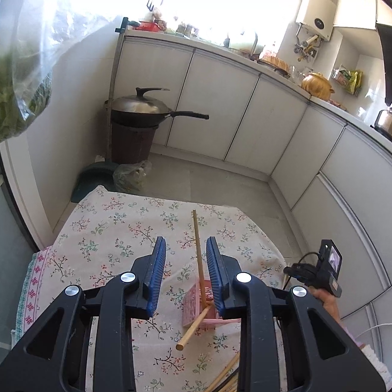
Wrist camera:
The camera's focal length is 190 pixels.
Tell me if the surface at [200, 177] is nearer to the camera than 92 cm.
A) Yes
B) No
B) No
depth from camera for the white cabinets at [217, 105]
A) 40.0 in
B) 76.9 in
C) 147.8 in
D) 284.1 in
A) 40.0 in
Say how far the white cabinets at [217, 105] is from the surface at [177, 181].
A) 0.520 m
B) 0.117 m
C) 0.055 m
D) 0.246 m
A) 0.520 m
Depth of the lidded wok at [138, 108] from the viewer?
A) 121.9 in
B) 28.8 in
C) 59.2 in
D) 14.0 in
B) 28.8 in
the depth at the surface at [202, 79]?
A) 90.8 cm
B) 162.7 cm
A) 90.8 cm
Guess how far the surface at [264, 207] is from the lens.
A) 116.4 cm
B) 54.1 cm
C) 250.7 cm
A) 116.4 cm
